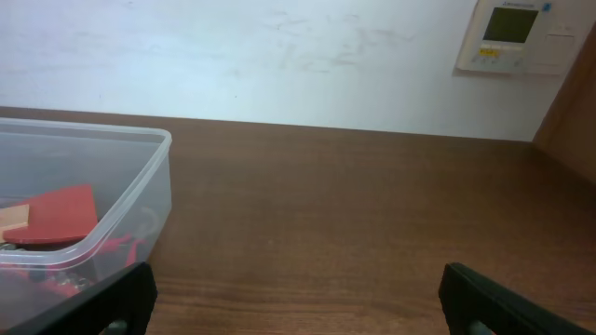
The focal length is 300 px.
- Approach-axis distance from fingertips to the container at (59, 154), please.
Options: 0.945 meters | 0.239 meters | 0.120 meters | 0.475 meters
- 0.239 meters
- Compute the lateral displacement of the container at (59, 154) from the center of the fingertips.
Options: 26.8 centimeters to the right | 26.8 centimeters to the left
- 26.8 centimeters to the left
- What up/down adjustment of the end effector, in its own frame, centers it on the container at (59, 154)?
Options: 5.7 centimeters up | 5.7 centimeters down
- 5.7 centimeters down
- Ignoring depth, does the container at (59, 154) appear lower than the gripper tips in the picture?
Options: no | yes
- no
